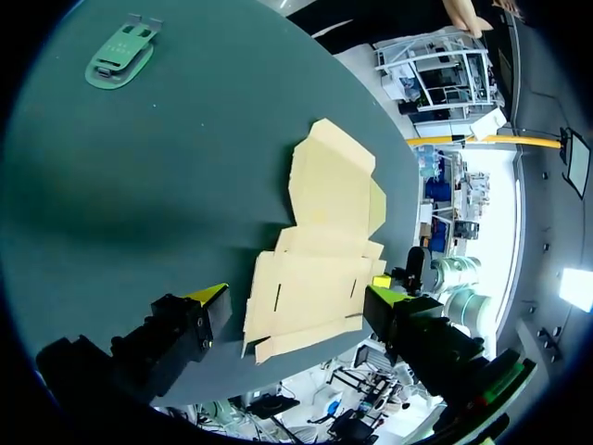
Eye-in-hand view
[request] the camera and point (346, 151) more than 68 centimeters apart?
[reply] Nope.
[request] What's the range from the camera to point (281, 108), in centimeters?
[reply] 24.6 centimeters.
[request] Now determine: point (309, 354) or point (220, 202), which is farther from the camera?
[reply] Point (309, 354).
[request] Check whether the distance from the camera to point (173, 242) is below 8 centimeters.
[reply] Nope.
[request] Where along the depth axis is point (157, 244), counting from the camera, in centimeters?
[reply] 15.9 centimeters.
